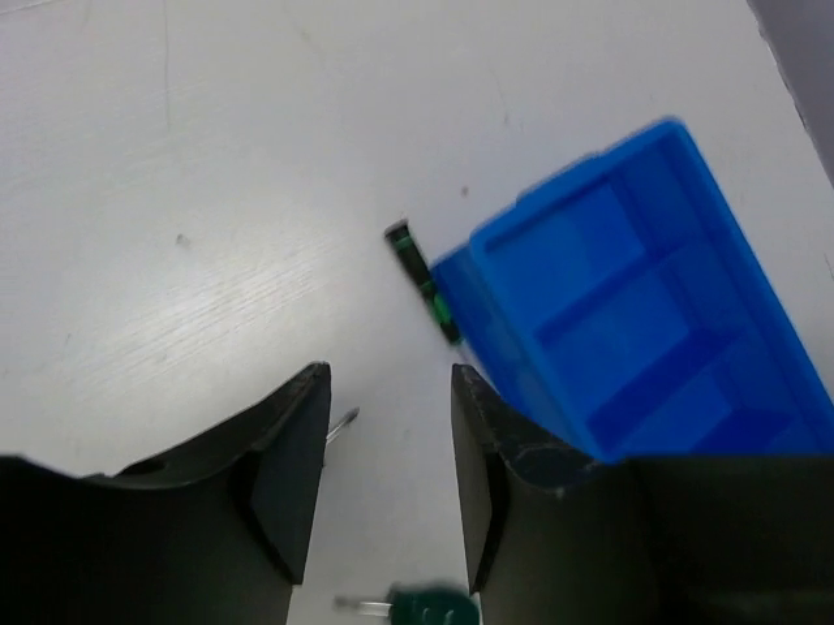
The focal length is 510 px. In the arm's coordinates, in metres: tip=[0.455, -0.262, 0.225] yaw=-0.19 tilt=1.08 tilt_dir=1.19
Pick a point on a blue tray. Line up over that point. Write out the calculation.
Blue tray: pixel (615, 306)
Going straight down, the gripper lands at: (297, 389)
Error right in the image ~ 0.255 m
Error up in the image ~ 0.070 m
Image right, in the arm's axes = (cos(yaw), sin(yaw)) = (cos(-0.19), sin(-0.19)) = (0.982, -0.189)
Image up, in the arm's axes = (-sin(yaw), cos(yaw)) = (0.189, 0.982)
Move = error right * image right + error up * image up = 0.255 * (0.982, -0.189) + 0.070 * (0.189, 0.982) = (0.264, 0.021) m
Goal = tip + move = (0.455, -0.262) + (0.264, 0.021) = (0.719, -0.241) m
Distance to move = sqrt(0.264**2 + 0.021**2) = 0.265 m
Already lined up (within 0.02 m)? 0.265 >= 0.02, so no
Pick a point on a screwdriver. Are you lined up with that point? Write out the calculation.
Screwdriver: pixel (435, 604)
Going straight down, the gripper lands at: (297, 389)
Error right in the image ~ 0.091 m
Error up in the image ~ -0.139 m
Image right, in the arm's axes = (cos(yaw), sin(yaw)) = (cos(-0.19), sin(-0.19)) = (0.982, -0.189)
Image up, in the arm's axes = (-sin(yaw), cos(yaw)) = (0.189, 0.982)
Move = error right * image right + error up * image up = 0.091 * (0.982, -0.189) + (-0.139) * (0.189, 0.982) = (0.063, -0.154) m
Goal = tip + move = (0.455, -0.262) + (0.063, -0.154) = (0.518, -0.416) m
Distance to move = sqrt(0.063**2 + (-0.154)**2) = 0.166 m
Lined up (within 0.02 m)? 0.166 >= 0.02, so no
